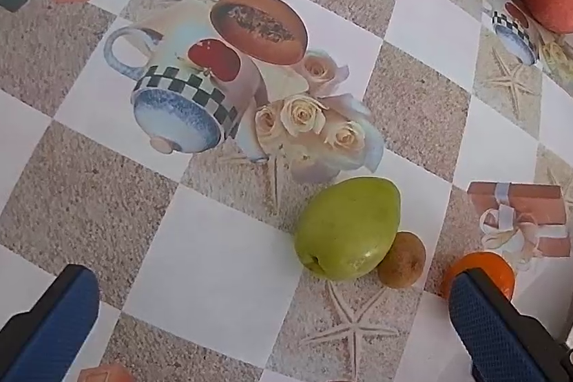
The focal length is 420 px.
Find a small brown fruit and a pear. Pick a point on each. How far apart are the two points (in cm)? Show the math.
Small brown fruit: at (402, 266), depth ≈ 17.6 cm
Pear: at (345, 232), depth ≈ 16.1 cm
Offset in the image plane ≈ 3.6 cm
Depth offset = 17.6 - 16.1 = 1.5 cm
Straight-line distance = √(offset in the image plane² + depth offset²) = √(3.6² + 1.5²) = 3.9 cm
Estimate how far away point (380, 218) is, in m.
0.166
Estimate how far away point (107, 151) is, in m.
0.179
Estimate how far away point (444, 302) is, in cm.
20.0
